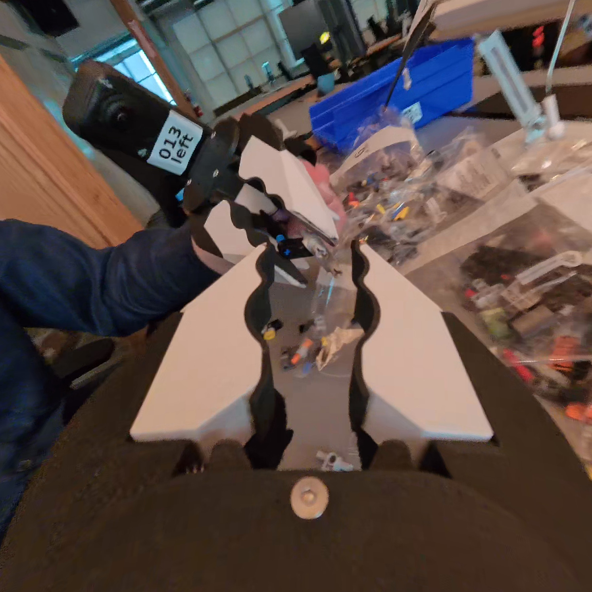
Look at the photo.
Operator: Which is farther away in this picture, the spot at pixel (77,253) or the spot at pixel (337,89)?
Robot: The spot at pixel (337,89).
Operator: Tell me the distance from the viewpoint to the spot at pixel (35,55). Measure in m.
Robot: 3.988 metres.
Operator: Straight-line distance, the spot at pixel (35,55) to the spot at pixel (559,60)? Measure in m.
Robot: 5.551 metres.
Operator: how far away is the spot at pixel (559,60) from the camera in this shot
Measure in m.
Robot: 1.712 metres.
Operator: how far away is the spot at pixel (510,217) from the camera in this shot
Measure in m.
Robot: 0.241 metres.
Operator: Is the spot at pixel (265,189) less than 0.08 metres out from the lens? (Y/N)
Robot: N.
